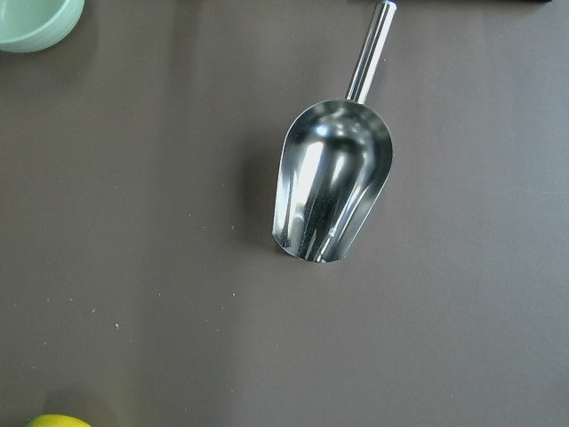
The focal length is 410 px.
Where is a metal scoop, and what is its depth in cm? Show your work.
Position in the image: (336, 156)
Endpoints: (295, 120), (390, 139)
Size in pixels = √((390 - 295)² + (139 - 120)²) = 97 px
Actual size ≈ 8.4 cm
Depth = focal length × actual size / size in pixels = 410 × 8.4 / 97 = 35.5 cm
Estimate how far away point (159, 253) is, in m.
0.393
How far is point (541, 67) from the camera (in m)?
0.406
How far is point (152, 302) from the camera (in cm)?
38.7
